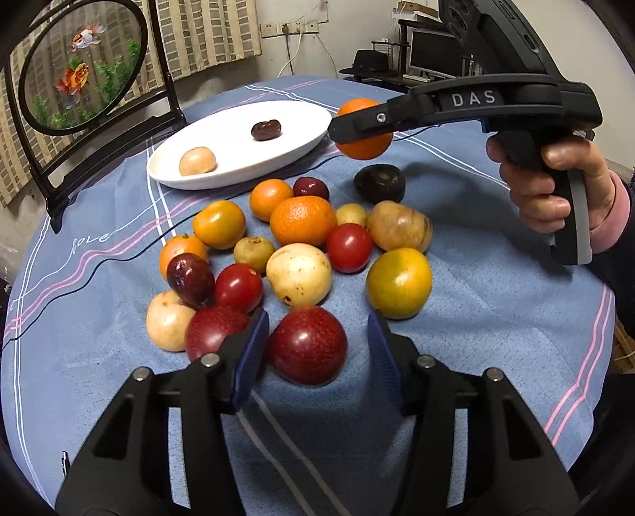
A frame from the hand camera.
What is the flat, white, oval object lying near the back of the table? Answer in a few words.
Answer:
A white plate
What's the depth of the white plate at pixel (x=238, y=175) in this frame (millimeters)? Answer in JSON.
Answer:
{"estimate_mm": 210}
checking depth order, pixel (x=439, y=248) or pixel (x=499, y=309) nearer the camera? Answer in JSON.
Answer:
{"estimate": "pixel (x=499, y=309)"}
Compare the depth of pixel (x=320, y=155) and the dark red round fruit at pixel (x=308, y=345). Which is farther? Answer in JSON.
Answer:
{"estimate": "pixel (x=320, y=155)"}
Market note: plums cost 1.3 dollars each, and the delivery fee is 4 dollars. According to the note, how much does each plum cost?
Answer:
Each plum costs 1.3 dollars.
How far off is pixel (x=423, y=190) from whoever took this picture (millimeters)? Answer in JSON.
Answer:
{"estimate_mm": 212}
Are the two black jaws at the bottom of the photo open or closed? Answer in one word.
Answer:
Open
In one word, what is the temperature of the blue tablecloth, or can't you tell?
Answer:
Unknown
